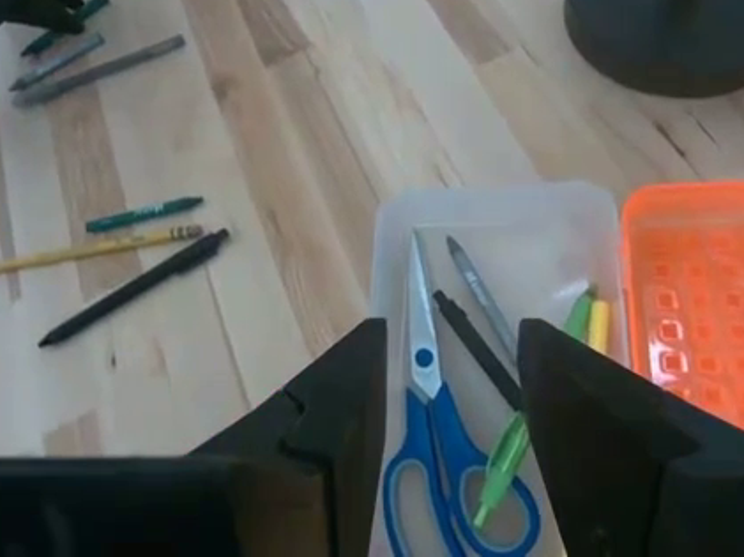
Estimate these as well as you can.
1. Which way would you flick the scissors near (439,450), left or right from the camera's view, to widen its gap to the yellow marker near (179,232)?
A: right
B: left
A
2. Which of the yellow marker near (179,232) or the scissors near (439,450) survives longer if the picture is cropped upward from its bottom?
A: the scissors
B: the yellow marker
B
3. Relative to the yellow marker near (179,232), is the camera's pointing error a leftward one?
A: no
B: yes
A
